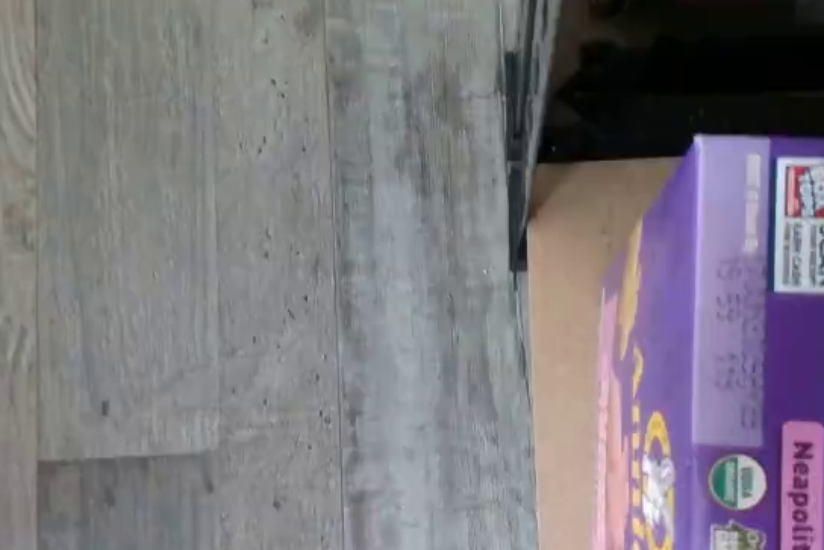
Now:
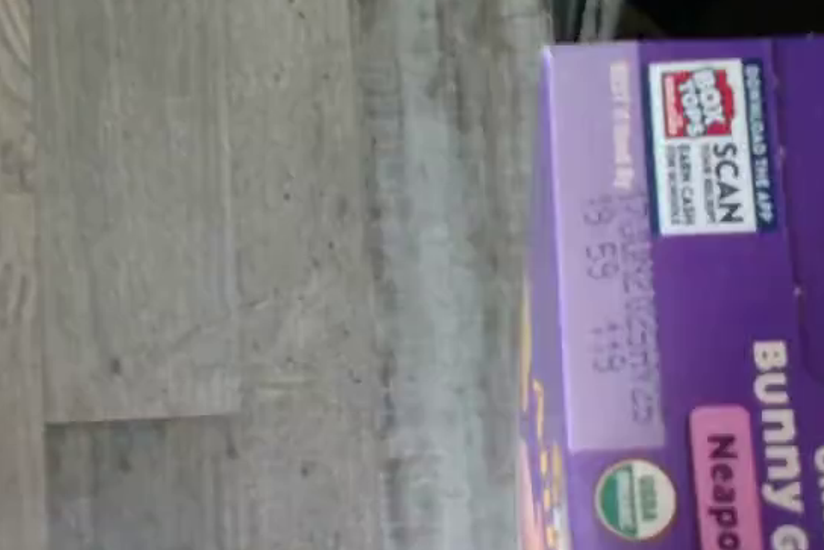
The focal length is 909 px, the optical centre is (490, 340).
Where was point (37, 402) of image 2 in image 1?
[30, 440]
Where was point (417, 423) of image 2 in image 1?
[380, 460]
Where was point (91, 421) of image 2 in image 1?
[80, 459]
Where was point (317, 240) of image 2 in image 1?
[292, 293]
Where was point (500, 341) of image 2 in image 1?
[457, 385]
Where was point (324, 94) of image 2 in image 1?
[301, 165]
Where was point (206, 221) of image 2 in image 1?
[192, 277]
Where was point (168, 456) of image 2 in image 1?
[151, 490]
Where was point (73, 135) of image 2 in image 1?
[73, 199]
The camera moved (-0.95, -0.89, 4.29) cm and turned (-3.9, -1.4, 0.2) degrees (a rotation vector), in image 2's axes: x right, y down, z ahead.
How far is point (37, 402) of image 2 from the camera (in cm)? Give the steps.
Same point in image 1: (30, 440)
Lens distortion: small
With the camera's turn undone = (30, 440) rotated by (3.9, 1.4, -0.2) degrees = (60, 378)
Disparity in y = 378 - 402 = -24 px
Pixels from centre = 378 - 340 = 38 px
Depth = (focal length * move down - pixels from centre * move ahead) / disparity = (909 * (-0.89) - 38 * 4.29) / (-24) = (-809.01 - 163.02) / (-24) = -972.03 / (-24) = 40.5 cm
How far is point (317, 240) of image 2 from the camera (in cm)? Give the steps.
Same point in image 1: (292, 293)
Lens distortion: small
With the camera's turn undone = (292, 293) rotated by (3.9, 1.4, -0.2) degrees = (314, 232)
Disparity in y = 232 - 240 = -8 px, too small to triangulate
Depth by eye ~ 39.9 cm
